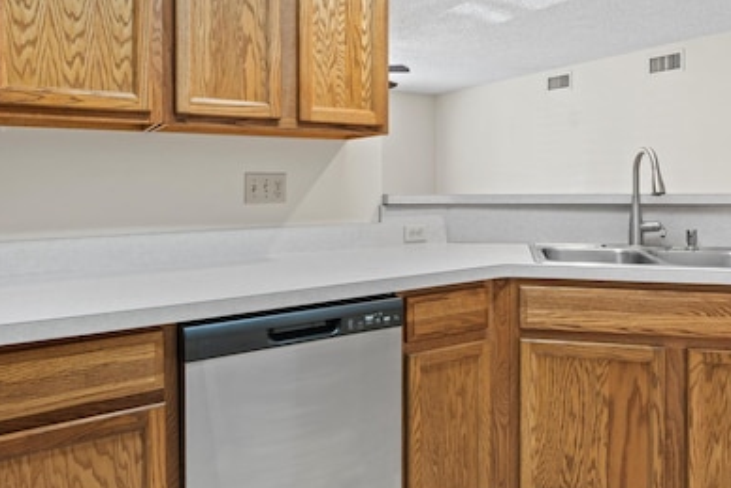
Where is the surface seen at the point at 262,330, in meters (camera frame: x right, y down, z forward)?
(-0.25, 0.20, 1.52)

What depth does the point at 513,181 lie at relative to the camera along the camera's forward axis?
7.25 m

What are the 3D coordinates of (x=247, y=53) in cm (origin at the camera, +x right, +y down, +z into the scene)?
(-37, -60, 189)

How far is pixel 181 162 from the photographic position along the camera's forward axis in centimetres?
212

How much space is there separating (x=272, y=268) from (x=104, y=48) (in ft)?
2.64

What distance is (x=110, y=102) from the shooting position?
5.57ft

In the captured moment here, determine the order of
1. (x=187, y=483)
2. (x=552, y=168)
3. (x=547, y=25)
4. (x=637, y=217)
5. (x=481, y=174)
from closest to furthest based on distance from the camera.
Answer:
(x=187, y=483)
(x=637, y=217)
(x=547, y=25)
(x=552, y=168)
(x=481, y=174)

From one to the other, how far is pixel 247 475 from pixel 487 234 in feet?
5.06

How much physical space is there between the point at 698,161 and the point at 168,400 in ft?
16.4

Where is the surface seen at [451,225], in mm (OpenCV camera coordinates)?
(377, -88, 2723)

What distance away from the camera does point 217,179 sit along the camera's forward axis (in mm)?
2190

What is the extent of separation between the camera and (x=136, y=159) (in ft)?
6.67

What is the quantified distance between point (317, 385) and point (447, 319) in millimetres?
473

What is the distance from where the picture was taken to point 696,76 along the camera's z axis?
16.6 feet

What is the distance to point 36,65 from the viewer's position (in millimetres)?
1587

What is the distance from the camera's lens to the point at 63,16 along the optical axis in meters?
1.61

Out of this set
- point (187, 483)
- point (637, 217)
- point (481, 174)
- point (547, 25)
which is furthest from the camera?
point (481, 174)

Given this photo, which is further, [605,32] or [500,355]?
[605,32]

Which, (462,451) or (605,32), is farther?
(605,32)

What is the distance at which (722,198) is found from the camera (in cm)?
234

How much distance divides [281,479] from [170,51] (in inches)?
47.6

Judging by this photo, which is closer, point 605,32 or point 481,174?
point 605,32

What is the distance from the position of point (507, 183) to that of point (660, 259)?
517 centimetres
